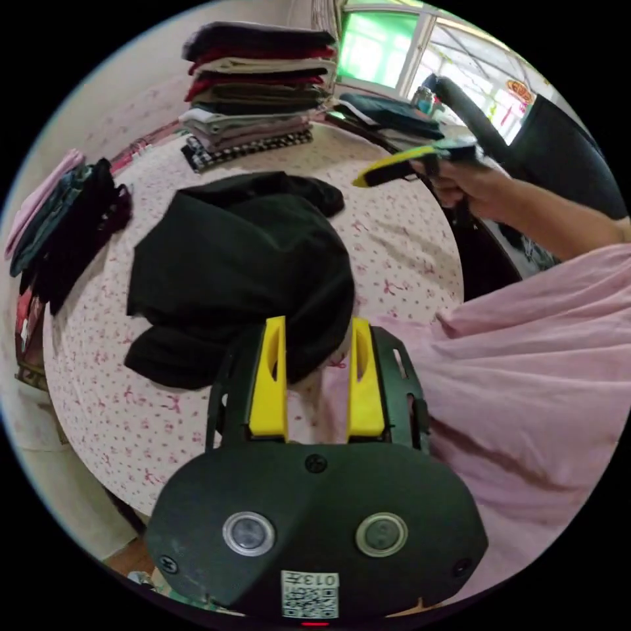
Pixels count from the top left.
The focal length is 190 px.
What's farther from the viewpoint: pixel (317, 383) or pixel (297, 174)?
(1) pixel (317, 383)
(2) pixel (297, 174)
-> (2)
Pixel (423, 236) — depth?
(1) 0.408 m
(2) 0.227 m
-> (1)
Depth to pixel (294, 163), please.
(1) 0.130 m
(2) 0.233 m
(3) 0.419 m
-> (3)
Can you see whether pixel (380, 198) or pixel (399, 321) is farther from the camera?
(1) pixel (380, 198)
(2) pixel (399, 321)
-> (1)
